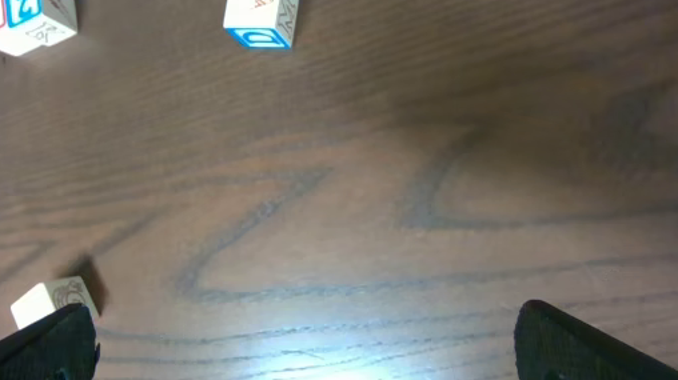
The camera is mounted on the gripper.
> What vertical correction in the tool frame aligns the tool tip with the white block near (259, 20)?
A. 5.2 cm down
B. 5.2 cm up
B.
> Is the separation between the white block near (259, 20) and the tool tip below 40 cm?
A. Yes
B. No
A.
